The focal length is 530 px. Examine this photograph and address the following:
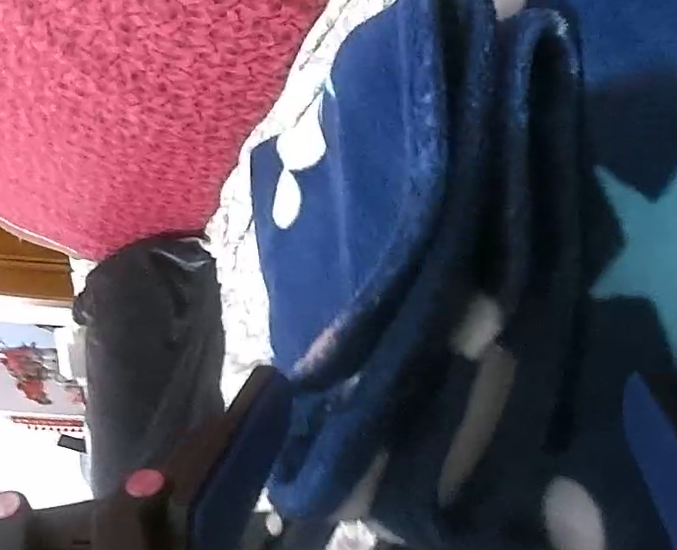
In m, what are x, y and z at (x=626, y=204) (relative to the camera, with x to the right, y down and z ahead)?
(0.073, -0.018, 0.120)

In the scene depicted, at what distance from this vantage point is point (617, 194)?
123 millimetres

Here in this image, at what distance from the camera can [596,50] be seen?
0.124 meters

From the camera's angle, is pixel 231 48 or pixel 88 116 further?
pixel 88 116

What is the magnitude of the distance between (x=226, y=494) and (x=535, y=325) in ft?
0.319

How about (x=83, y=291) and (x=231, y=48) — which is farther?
(x=83, y=291)

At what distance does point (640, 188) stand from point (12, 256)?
2077mm

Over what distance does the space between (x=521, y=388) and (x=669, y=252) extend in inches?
2.28

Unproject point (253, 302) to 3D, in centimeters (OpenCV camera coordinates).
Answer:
(-10.1, 3.2, 61.9)

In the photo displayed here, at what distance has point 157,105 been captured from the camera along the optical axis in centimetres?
52.6

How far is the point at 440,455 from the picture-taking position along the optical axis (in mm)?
146

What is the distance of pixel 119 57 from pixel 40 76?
0.379 feet

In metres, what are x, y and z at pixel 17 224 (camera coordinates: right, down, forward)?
(-0.579, -0.076, 0.817)

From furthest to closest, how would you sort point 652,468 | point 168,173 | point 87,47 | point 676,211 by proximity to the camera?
point 168,173 > point 87,47 > point 676,211 > point 652,468

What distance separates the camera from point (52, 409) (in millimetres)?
3654

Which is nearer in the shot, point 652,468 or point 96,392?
point 652,468

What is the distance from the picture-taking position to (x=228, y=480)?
8.3 centimetres

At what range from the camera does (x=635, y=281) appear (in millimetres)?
119

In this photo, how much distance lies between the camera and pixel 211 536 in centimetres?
7.5

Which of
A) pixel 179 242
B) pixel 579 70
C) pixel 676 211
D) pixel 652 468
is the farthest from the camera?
pixel 179 242

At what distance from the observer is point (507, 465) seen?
146mm

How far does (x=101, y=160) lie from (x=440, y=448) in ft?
2.021

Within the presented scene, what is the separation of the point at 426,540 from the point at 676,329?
96 mm
